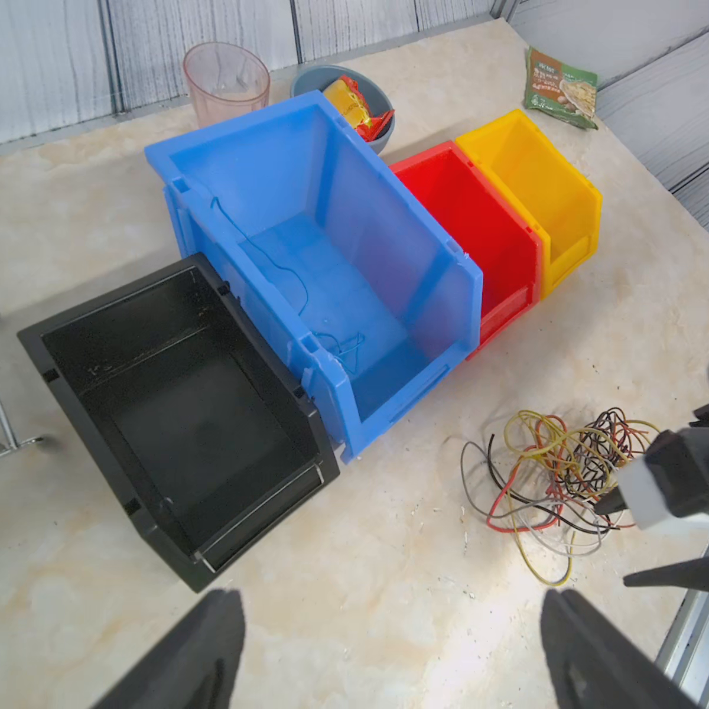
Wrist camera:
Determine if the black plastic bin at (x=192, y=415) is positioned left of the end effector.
Yes.
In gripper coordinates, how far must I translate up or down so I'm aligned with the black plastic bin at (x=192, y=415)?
For the arm to point straight at the black plastic bin at (x=192, y=415), its up/down shift in the end effector's frame is 7.9 centimeters down.
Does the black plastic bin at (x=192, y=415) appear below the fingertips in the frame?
No.
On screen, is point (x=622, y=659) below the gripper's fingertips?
Yes.
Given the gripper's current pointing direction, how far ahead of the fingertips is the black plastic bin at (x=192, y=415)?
The black plastic bin at (x=192, y=415) is 20.3 centimeters ahead.
